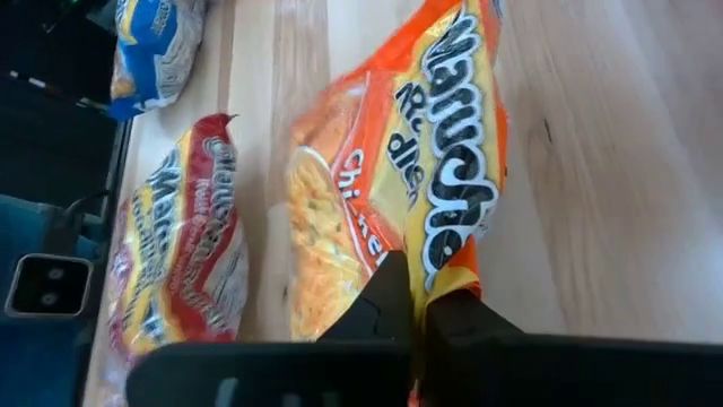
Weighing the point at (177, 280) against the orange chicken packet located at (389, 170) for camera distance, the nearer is the orange chicken packet located at (389, 170).
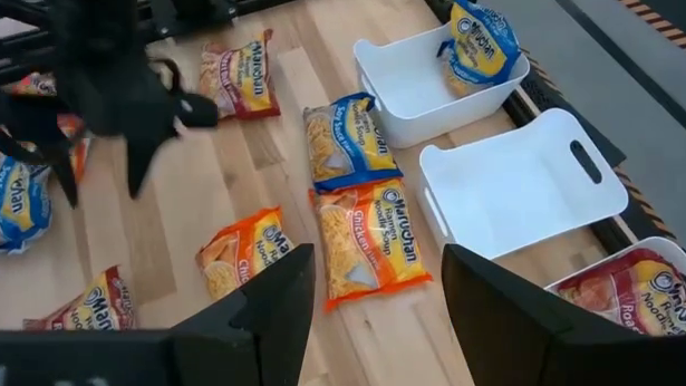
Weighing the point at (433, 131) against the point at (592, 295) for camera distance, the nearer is the point at (592, 295).
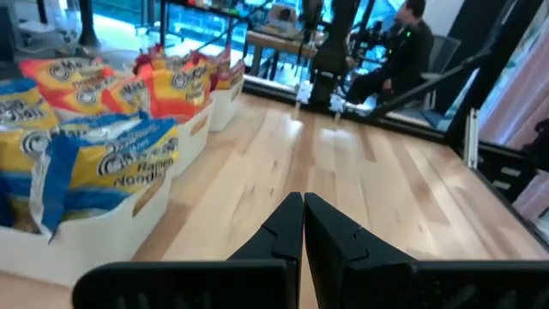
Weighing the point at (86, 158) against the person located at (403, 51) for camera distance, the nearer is the point at (86, 158).
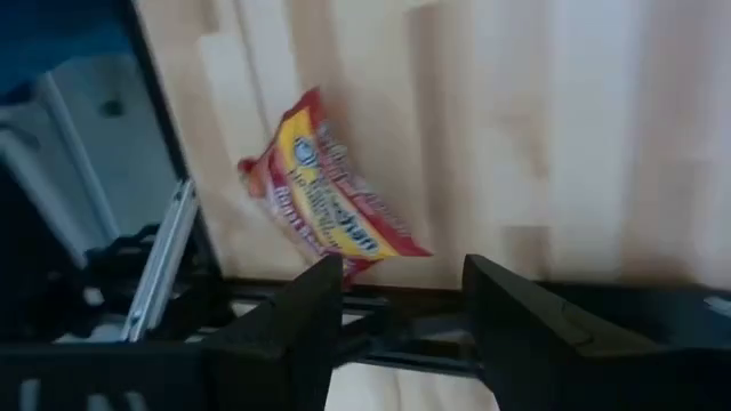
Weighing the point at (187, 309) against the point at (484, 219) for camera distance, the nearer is the point at (484, 219).
